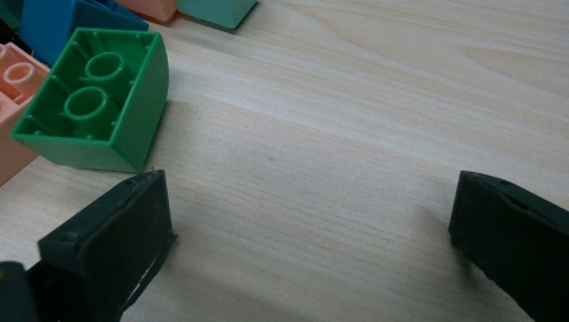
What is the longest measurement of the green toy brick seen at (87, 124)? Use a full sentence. The maximum extent of the green toy brick seen at (87, 124) is roughly 52mm.
